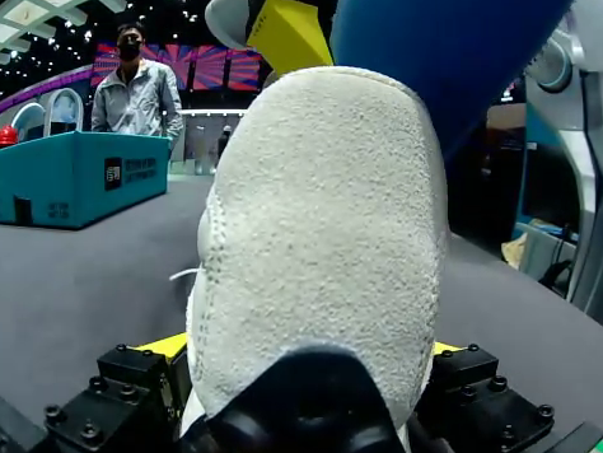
estimated depth of pixel <308, 298>: 49 mm
distance from camera to pixel <83, 201>: 299 mm
pixel <341, 122> distance from lens: 54 mm
